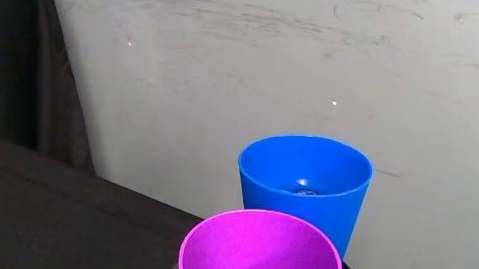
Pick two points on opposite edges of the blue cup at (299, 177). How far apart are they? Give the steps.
Actual size ≈ 6.2 cm
Endpoints: (244, 150), (360, 208)
Size in pixels = √((360 - 244)² + (208 - 150)²) = 130 px
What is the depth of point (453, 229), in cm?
56.8
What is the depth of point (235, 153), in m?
0.739
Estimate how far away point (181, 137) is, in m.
0.800
